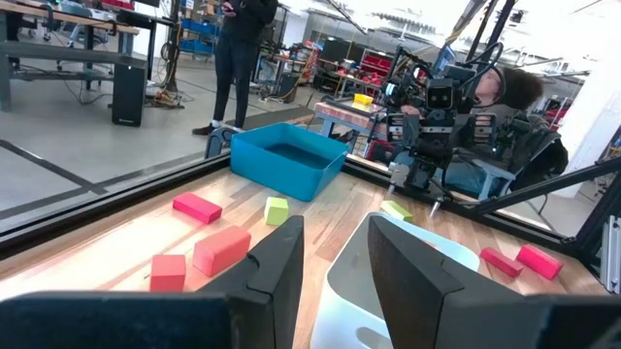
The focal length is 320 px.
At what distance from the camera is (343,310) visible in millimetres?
239

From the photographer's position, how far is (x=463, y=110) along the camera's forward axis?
560 millimetres

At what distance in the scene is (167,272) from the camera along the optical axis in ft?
0.930

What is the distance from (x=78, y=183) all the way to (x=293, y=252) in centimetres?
238.3

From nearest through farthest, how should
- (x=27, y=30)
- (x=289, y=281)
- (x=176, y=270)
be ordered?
(x=289, y=281) < (x=176, y=270) < (x=27, y=30)

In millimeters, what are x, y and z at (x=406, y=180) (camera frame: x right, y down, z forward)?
(227, 8, 764)

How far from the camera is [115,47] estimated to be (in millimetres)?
3808

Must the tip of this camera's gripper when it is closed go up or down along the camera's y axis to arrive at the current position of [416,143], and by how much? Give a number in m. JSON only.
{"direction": "up", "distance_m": 0.085}

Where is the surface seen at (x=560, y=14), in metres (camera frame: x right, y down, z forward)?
(2.957, -1.956, 3.716)

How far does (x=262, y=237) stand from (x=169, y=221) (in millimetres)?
122

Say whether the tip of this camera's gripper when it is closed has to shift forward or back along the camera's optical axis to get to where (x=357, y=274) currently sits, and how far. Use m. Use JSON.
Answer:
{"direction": "forward", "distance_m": 0.297}

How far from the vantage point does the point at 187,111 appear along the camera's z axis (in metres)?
3.869

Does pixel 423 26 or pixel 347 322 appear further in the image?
pixel 423 26

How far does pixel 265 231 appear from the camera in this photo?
44.5 cm

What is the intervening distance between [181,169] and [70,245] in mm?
216

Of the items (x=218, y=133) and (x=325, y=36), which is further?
(x=325, y=36)

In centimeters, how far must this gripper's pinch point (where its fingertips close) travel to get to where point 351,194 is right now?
56.0

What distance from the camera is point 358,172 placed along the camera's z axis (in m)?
0.778

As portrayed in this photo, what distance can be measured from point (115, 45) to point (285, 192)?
4.335 meters

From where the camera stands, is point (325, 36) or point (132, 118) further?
point (325, 36)

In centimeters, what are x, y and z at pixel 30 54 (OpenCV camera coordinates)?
(-244.4, -106.5, 269.7)

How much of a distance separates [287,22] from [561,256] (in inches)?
183.14

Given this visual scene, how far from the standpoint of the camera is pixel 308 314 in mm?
325

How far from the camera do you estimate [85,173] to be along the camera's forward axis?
82.10 inches

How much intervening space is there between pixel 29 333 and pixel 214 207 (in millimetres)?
417

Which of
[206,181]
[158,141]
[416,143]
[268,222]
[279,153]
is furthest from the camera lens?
[158,141]

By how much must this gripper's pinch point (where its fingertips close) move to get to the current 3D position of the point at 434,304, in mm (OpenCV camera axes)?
(15, 7, -46)
